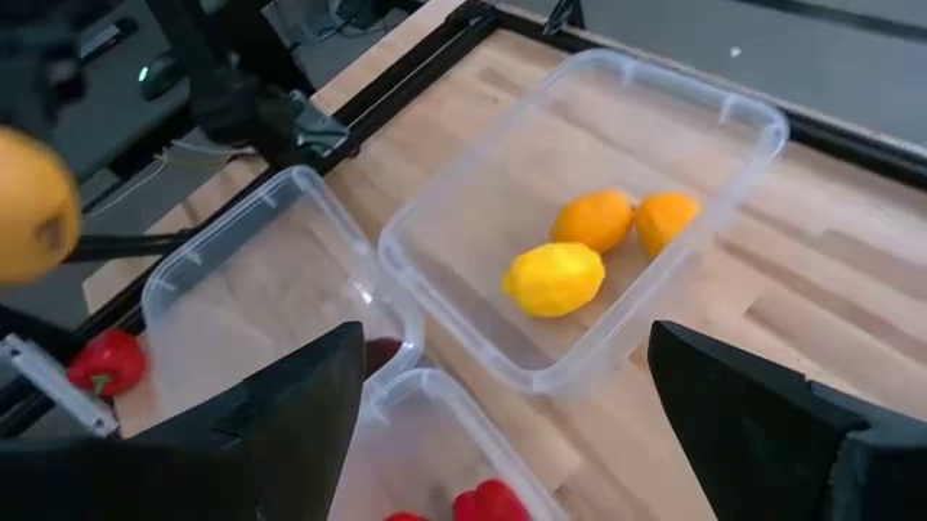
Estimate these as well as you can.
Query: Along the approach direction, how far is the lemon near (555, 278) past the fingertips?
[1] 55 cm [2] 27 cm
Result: 2
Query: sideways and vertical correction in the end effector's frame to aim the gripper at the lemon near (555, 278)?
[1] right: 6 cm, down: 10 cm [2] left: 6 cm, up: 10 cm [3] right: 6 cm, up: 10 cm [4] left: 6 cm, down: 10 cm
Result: 1
